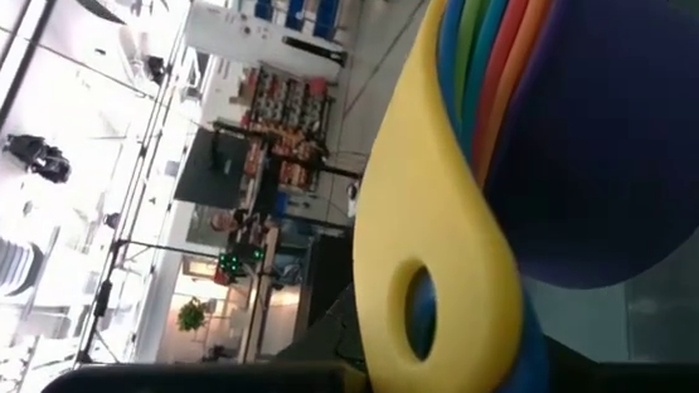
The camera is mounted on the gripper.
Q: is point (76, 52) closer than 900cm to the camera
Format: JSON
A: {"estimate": true}
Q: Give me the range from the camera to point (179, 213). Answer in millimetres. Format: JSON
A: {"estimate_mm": 4061}
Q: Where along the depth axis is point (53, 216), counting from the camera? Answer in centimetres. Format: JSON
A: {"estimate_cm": 377.0}
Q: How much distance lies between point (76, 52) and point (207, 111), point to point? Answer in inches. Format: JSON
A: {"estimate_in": 59.4}
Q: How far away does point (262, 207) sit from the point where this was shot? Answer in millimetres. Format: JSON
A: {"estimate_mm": 3187}
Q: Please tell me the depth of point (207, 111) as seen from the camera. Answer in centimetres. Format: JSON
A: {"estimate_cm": 501.7}
